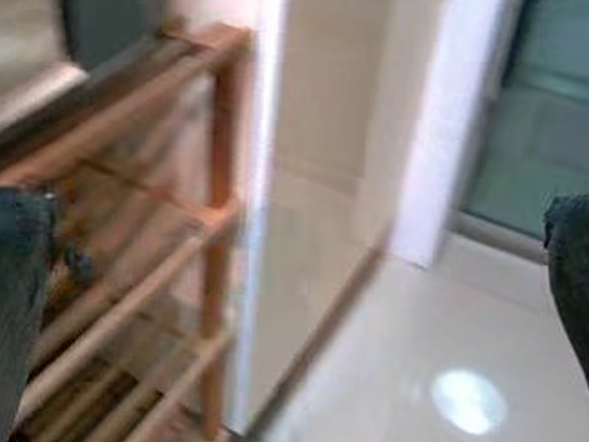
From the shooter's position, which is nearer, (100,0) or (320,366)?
(100,0)

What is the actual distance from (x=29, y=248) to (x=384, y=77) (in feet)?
2.812

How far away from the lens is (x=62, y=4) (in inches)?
16.77

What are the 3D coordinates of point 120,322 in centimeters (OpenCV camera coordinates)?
(-14.6, 8.4, 62.0)

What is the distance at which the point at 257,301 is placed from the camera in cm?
81.6

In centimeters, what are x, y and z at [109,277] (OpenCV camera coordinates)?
(-16.0, 4.8, 64.0)

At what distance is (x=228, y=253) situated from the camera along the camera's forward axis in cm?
76.0

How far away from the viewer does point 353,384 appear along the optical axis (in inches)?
42.17

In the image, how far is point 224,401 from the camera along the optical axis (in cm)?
88.8

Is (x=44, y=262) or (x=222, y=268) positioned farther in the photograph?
(x=222, y=268)

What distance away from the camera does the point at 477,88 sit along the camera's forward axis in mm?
1074

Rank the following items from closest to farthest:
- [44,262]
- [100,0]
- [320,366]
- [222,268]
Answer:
1. [44,262]
2. [100,0]
3. [222,268]
4. [320,366]

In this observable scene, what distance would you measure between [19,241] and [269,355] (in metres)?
0.838

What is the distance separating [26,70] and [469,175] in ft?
3.108

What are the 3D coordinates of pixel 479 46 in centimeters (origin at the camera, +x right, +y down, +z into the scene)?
(26.1, -24.8, 104.1)

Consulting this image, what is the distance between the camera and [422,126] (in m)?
1.130

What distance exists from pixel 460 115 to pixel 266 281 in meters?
0.458

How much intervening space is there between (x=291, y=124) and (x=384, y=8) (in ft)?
0.723

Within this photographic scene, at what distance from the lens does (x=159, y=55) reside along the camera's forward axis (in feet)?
1.865

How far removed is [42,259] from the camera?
0.310 ft

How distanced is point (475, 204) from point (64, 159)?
1.040 metres

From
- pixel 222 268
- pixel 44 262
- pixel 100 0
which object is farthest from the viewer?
pixel 222 268
